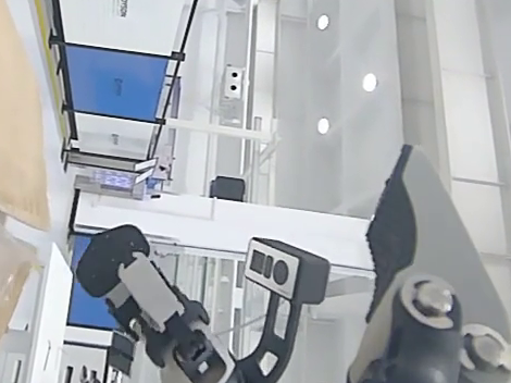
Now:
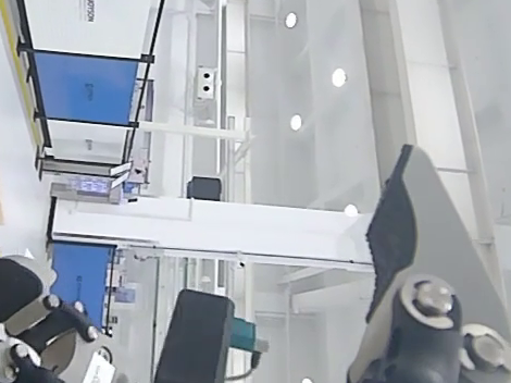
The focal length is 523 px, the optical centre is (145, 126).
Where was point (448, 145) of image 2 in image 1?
[481, 156]
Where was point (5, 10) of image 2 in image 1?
[40, 2]
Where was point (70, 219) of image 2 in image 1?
[92, 212]
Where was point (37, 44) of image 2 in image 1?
[69, 37]
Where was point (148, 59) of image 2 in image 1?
[178, 56]
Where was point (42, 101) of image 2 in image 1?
[71, 94]
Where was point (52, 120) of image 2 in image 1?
[80, 113]
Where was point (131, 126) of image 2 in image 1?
[157, 123]
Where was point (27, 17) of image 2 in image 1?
[60, 11]
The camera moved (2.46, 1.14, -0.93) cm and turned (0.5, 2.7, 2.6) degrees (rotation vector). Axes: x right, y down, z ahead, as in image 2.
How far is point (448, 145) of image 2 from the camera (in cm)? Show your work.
In image 1: (481, 156)
Lens distortion: small
Without the rotation = (481, 156) rotated by (-0.5, -2.7, -2.6) degrees = (448, 145)
Parallax in x = 448 - 448 = 0 px, too small to triangulate
Depth by eye ≈ 694.9 cm
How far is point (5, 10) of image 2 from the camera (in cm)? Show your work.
In image 1: (40, 2)
Lens distortion: small
Without the rotation = (40, 2) rotated by (-0.5, -2.7, -2.6) degrees = (9, 11)
Parallax in x = 9 - 5 = 4 px, too small to triangulate
Depth by eye ≈ 370.7 cm
